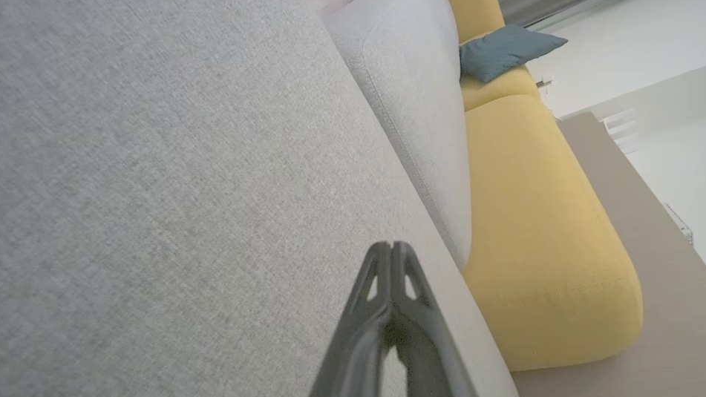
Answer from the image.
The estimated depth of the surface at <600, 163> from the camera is 1396 millimeters.
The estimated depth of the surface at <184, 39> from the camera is 205 millimeters.
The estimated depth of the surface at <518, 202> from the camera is 970 millimeters.
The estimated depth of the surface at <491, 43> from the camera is 1830 millimeters.
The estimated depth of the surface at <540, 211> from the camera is 900 millimeters.
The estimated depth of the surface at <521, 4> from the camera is 3226 millimeters.
